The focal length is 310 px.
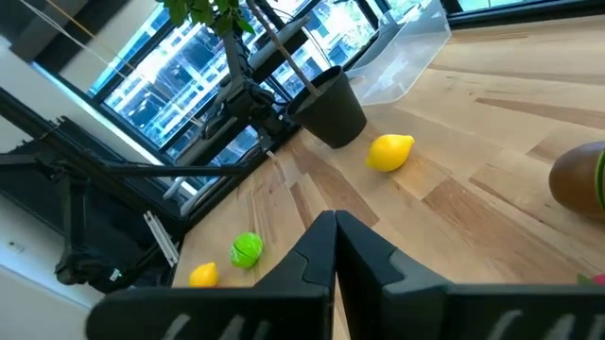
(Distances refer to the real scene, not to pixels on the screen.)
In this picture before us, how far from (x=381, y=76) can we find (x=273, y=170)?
0.31 meters

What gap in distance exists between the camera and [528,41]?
0.38 m

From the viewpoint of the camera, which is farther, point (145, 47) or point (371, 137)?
point (145, 47)

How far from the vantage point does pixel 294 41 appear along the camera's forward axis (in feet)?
3.94

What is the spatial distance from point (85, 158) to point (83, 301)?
1.87 meters

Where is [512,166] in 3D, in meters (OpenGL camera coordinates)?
(0.183, 0.003, -0.271)

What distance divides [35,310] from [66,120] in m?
1.92

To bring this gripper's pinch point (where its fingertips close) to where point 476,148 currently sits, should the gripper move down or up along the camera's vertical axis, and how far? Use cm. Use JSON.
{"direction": "up", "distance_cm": 4.1}

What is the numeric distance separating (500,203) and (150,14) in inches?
141.33

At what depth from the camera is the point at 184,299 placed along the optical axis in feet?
0.11

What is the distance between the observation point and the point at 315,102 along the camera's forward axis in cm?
45.2

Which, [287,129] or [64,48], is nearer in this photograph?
[287,129]

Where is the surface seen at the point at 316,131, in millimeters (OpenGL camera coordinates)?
(13, 64, -503)

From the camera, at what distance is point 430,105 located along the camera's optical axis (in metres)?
0.43

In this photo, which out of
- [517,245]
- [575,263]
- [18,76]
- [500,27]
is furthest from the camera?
[18,76]

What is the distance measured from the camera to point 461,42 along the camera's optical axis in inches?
19.52

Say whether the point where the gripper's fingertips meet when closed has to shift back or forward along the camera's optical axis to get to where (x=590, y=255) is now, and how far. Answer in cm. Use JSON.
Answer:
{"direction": "forward", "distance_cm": 8.3}

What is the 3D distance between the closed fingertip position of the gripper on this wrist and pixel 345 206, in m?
0.30

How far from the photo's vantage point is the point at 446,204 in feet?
0.96

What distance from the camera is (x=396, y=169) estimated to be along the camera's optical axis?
38.3 cm

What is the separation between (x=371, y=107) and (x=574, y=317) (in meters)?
0.55

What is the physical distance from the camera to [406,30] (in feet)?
1.59

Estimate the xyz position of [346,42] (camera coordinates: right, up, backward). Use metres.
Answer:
(0.424, 1.421, -3.400)

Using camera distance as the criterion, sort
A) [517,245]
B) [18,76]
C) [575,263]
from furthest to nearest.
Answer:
[18,76] → [517,245] → [575,263]

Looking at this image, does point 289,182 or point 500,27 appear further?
point 289,182

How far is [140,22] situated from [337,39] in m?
2.02

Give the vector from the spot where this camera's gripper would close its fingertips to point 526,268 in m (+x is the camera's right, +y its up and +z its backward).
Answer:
(0.141, -0.050, -0.102)
